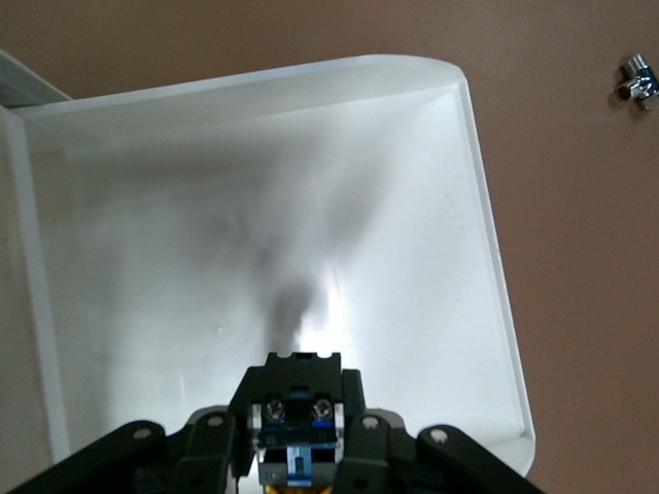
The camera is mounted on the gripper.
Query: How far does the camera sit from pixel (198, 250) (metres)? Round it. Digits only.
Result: 0.25
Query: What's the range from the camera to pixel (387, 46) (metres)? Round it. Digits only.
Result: 0.39
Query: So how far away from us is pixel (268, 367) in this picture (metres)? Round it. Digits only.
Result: 0.15
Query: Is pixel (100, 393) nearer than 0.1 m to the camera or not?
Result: no
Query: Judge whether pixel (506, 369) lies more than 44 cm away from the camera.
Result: no
